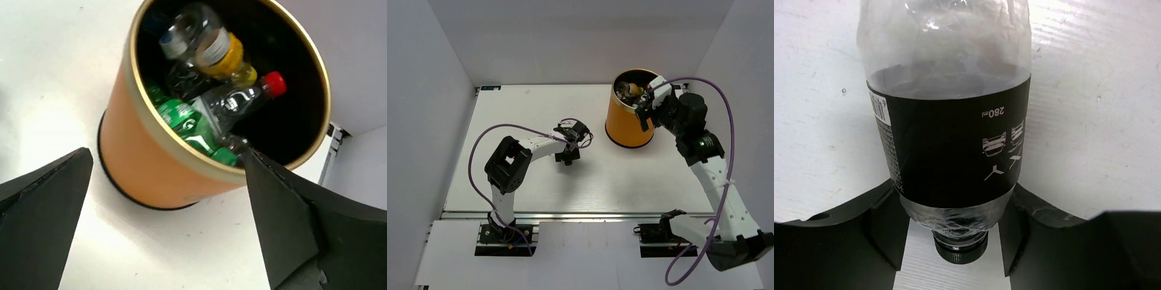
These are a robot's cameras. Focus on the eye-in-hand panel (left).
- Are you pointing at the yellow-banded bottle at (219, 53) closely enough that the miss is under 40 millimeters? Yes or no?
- No.
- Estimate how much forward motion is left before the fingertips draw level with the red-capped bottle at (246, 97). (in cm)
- 17.1 centimeters.
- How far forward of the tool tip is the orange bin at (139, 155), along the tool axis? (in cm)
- 8.2 centimeters.
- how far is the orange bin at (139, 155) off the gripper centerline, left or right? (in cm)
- Left by 3.6 centimeters.
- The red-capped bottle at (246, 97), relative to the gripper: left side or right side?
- Right.
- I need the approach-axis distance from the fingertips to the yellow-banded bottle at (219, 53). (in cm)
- 19.3 centimeters.
